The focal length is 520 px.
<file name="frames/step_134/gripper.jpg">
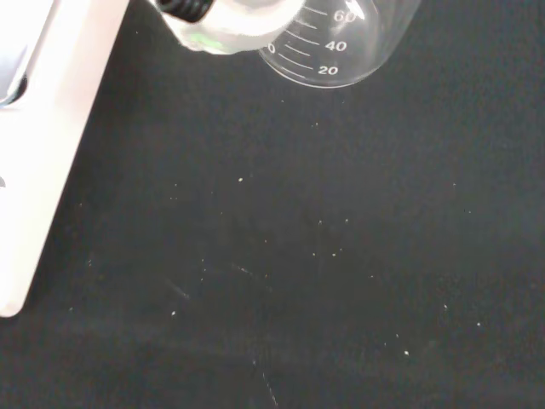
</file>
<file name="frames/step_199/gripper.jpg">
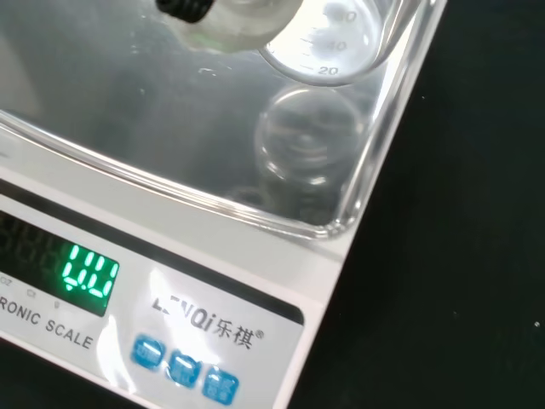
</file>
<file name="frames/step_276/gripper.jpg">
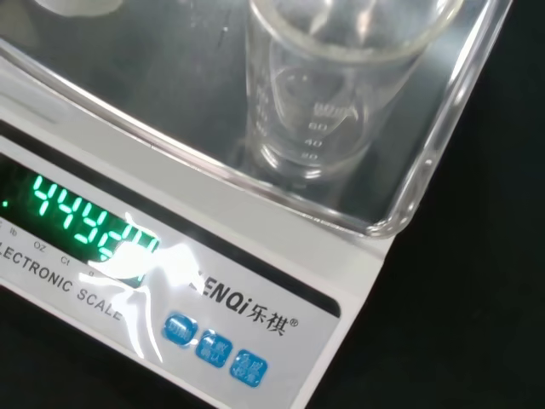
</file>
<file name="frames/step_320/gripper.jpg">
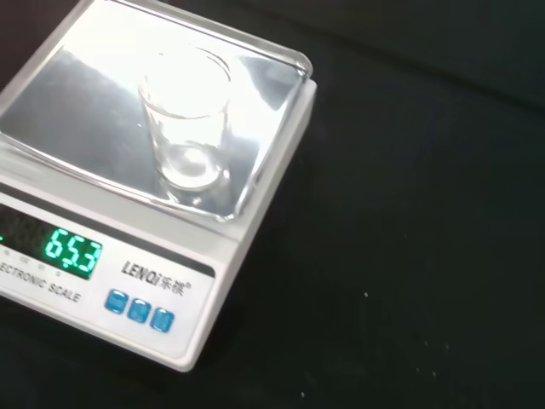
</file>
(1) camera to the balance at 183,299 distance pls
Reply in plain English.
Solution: The camera depth at the balance at 183,299 is 33.7 cm.
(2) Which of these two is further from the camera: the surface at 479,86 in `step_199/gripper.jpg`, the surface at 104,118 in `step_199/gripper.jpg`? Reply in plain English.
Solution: As for the surface at 479,86 in `step_199/gripper.jpg` and the surface at 104,118 in `step_199/gripper.jpg`, the farther away is the surface at 479,86 in `step_199/gripper.jpg`.
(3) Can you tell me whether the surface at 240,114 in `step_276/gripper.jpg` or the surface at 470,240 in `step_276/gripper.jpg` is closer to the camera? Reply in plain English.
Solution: From the camera's viewpoint, the closer of the surface at 240,114 in `step_276/gripper.jpg` and the surface at 470,240 in `step_276/gripper.jpg` is the surface at 240,114 in `step_276/gripper.jpg`.
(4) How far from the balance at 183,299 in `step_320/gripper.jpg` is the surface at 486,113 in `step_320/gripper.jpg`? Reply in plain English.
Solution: Taking depth into account, the surface at 486,113 in `step_320/gripper.jpg` and the balance at 183,299 in `step_320/gripper.jpg` are 33.6 cm apart.
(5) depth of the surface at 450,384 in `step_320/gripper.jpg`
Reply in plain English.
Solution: The surface at 450,384 in `step_320/gripper.jpg` sits 37.1 cm from the camera.
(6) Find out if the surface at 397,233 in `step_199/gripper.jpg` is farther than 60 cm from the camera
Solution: no
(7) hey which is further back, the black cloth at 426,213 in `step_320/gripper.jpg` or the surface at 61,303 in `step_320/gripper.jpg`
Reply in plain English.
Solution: When the black cloth at 426,213 in `step_320/gripper.jpg` and the surface at 61,303 in `step_320/gripper.jpg` are compared by camera distance, the farther is the black cloth at 426,213 in `step_320/gripper.jpg`.
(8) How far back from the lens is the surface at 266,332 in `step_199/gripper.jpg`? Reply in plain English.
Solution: The distance between the lens and the surface at 266,332 in `step_199/gripper.jpg` is 20.3 cm.
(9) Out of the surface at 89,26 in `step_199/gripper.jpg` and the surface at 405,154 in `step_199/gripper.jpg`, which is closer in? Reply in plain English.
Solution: Between the surface at 89,26 in `step_199/gripper.jpg` and the surface at 405,154 in `step_199/gripper.jpg`, the lens is nearest to the surface at 89,26 in `step_199/gripper.jpg`.
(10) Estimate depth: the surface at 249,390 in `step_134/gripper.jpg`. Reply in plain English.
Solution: The surface at 249,390 in `step_134/gripper.jpg` appears at a camera distance of 27.2 cm.
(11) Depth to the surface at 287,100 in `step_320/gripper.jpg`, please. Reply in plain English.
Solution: The surface at 287,100 in `step_320/gripper.jpg` is at a depth of 38.3 cm.
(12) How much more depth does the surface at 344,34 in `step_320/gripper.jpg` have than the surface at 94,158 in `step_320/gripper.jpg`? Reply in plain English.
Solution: How much farther the surface at 344,34 in `step_320/gripper.jpg` is than the surface at 94,158 in `step_320/gripper.jpg` from the camera: 18.2 cm.
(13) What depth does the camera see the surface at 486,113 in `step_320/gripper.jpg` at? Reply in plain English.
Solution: The camera is separated from the surface at 486,113 in `step_320/gripper.jpg` by 49.4 cm.
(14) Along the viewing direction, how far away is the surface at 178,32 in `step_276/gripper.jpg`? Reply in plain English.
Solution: The depth of the surface at 178,32 in `step_276/gripper.jpg` is 20.1 cm.
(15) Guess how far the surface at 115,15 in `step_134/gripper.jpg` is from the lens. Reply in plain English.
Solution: The estimated depth of the surface at 115,15 in `step_134/gripper.jpg` from the camera is 33.2 cm.
